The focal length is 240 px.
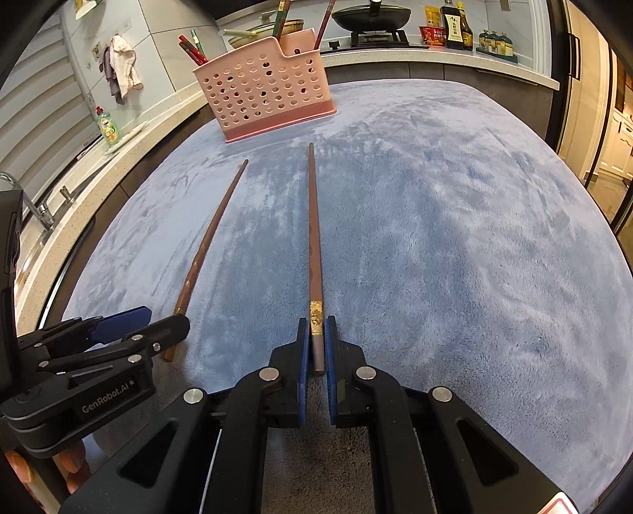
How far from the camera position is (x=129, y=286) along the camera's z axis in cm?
19.5

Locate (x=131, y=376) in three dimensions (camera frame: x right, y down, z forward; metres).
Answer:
(-0.077, 0.046, 0.071)

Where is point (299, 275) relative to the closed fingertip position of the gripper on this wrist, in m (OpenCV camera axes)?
(-0.013, -0.031, 0.022)

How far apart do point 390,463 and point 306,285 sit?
11.3 centimetres

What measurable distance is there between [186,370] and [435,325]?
148 millimetres

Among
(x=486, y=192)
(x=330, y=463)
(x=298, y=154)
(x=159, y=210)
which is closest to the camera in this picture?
(x=330, y=463)

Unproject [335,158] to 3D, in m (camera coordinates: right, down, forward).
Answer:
(0.017, -0.106, 0.226)

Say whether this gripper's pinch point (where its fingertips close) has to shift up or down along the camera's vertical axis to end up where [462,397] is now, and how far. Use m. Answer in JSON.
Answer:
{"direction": "down", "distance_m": 0.024}

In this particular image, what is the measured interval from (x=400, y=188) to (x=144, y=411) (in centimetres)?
25.0

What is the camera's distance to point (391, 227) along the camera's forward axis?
156 millimetres

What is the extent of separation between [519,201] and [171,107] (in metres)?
1.059

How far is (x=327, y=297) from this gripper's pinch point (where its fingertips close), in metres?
0.021

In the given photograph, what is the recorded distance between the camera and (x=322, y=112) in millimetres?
313

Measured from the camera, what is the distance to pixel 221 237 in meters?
0.195

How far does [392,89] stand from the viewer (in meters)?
0.353

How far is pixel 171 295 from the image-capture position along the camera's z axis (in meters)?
0.170

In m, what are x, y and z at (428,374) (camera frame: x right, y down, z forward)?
(0.051, 0.051, 0.098)

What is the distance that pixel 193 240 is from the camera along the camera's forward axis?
0.205m

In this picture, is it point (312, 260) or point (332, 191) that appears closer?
point (312, 260)

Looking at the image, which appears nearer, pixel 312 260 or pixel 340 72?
pixel 312 260

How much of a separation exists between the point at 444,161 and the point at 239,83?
0.291 meters

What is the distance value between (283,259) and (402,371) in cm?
10.2

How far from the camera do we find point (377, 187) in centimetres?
18.3

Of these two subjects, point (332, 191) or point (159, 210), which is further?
point (159, 210)

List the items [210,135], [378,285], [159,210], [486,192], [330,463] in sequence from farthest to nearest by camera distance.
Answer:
[210,135] > [159,210] > [486,192] > [378,285] > [330,463]

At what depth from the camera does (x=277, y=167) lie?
243mm

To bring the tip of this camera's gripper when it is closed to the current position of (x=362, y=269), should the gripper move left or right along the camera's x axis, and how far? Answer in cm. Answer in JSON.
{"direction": "right", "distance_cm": 2.5}
